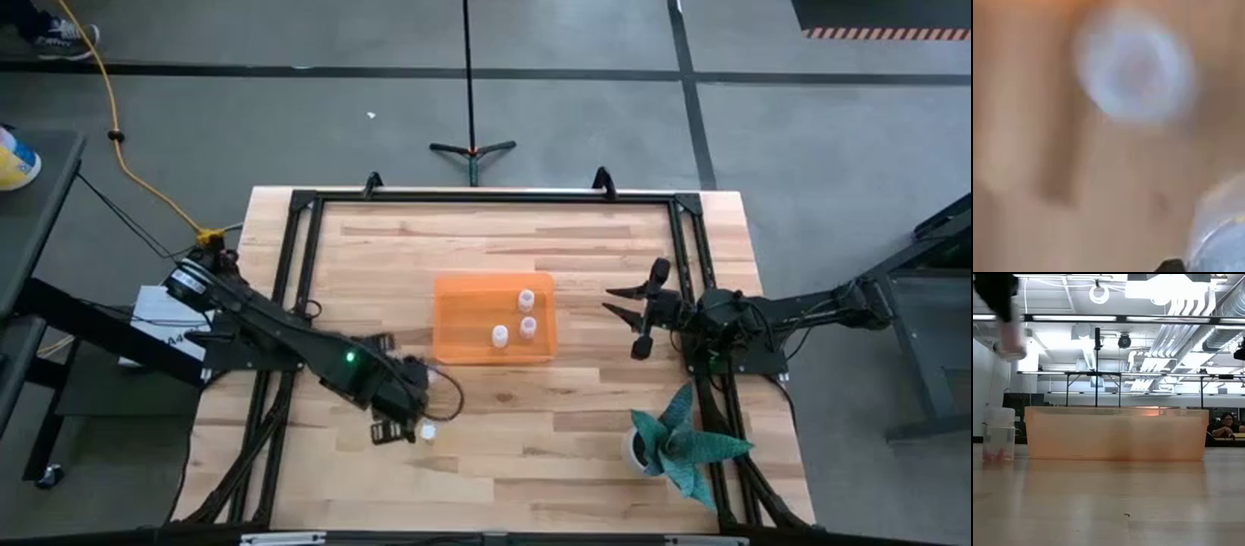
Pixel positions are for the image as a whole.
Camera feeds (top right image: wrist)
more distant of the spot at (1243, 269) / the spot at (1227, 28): The spot at (1227, 28).
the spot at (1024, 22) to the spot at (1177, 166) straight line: 8.8 cm.
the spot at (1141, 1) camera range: 22.6 cm.
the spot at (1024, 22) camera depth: 23.9 cm.
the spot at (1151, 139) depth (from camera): 22.8 cm.
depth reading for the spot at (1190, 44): 22.1 cm.
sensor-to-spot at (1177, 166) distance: 22.5 cm.
